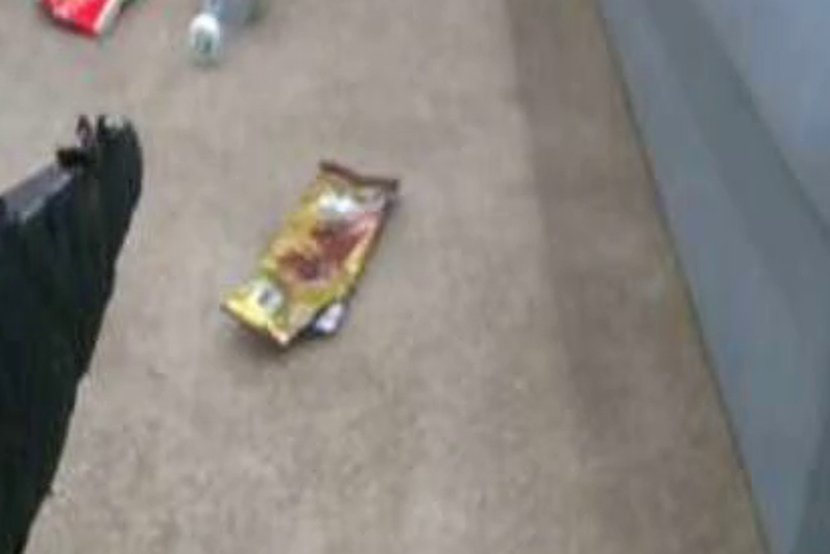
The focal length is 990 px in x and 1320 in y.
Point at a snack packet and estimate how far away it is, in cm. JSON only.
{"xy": [297, 297], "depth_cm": 74.7}
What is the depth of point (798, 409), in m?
0.58
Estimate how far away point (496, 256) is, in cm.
83.3
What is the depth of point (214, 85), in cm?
100.9
